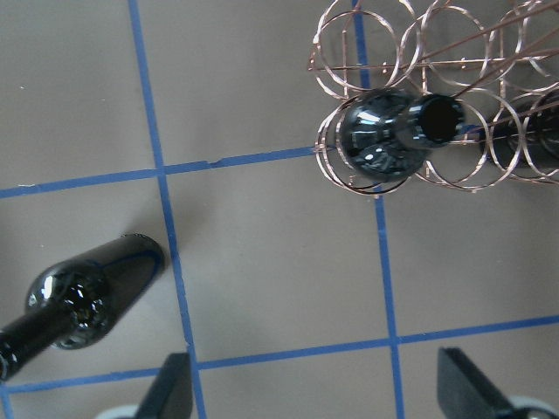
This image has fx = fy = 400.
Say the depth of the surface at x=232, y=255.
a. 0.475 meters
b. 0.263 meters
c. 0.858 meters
a
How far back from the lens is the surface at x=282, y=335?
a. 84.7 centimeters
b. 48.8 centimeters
b
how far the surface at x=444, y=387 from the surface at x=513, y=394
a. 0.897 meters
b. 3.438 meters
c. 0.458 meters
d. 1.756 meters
c
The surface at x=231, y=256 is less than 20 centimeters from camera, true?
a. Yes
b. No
b
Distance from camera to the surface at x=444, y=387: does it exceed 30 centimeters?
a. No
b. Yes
a
